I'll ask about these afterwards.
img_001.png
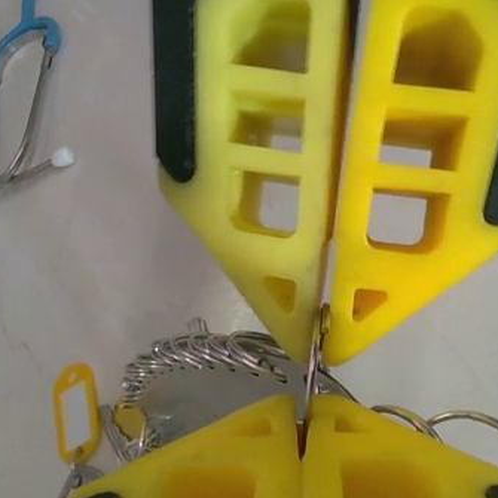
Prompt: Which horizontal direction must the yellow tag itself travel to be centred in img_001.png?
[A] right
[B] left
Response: [A]

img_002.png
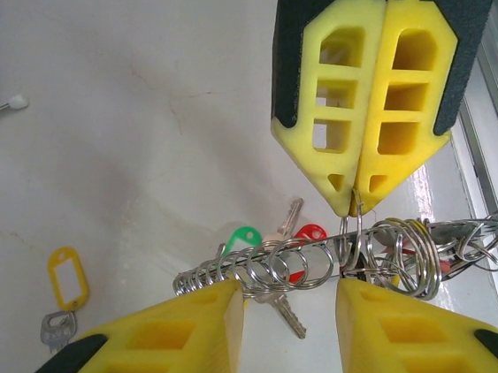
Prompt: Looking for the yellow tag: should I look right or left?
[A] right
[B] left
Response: [B]

